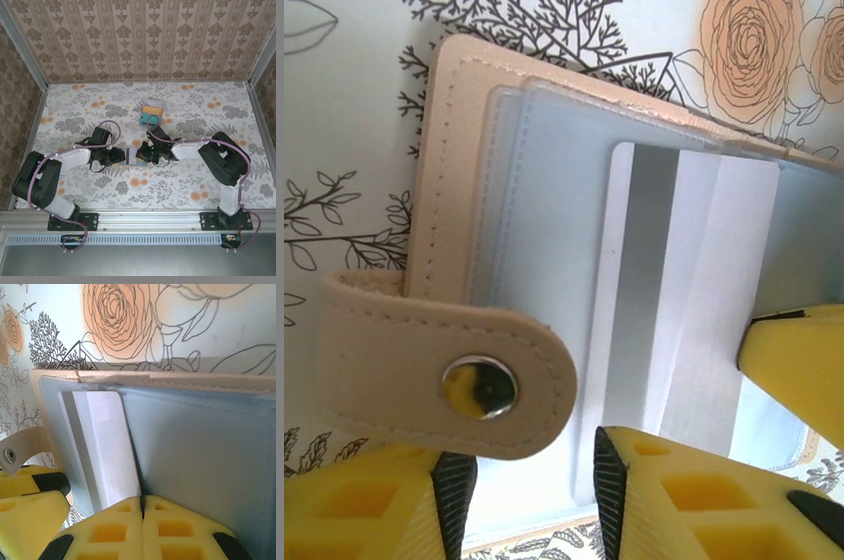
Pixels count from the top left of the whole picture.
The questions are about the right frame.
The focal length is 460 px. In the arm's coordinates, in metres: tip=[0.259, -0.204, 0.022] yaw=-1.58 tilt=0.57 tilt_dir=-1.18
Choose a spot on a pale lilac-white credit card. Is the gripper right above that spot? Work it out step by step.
Pale lilac-white credit card: at (710, 291)
Going straight down, the gripper lands at: (506, 424)
Error right in the picture ≈ 0.058 m
Error up in the picture ≈ 0.024 m
Picture right, in the arm's axes = (cos(yaw), sin(yaw)) = (cos(-1.58), sin(-1.58)) = (-0.009, -1.000)
Picture up, in the arm's axes = (-sin(yaw), cos(yaw)) = (1.000, -0.009)
Move = error right · picture right + error up · picture up = 0.058 · (-0.009, -1.000) + 0.024 · (1.000, -0.009) = (0.023, -0.058) m
Goal = tip + move = (0.259, -0.204) + (0.023, -0.058) = (0.282, -0.262) m
Distance to move = √(0.023² + (-0.058)²) = 0.062 m
Lined up (within 0.02 m)? 0.062 ≥ 0.02, so no
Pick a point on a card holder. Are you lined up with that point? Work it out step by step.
Card holder: at (535, 198)
Going straight down, the gripper lands at: (506, 424)
Error right in the picture ≈ 0.005 m
Error up in the picture ≈ 0.050 m
Picture right, in the arm's axes = (cos(yaw), sin(yaw)) = (cos(-1.58), sin(-1.58)) = (-0.009, -1.000)
Picture up, in the arm's axes = (-sin(yaw), cos(yaw)) = (1.000, -0.009)
Move = error right · picture right + error up · picture up = 0.005 · (-0.009, -1.000) + 0.050 · (1.000, -0.009) = (0.050, -0.005) m
Goal = tip + move = (0.259, -0.204) + (0.050, -0.005) = (0.309, -0.209) m
Distance to move = √(0.050² + (-0.005)²) = 0.050 m
Lined up (within 0.02 m)? 0.050 ≥ 0.02, so no
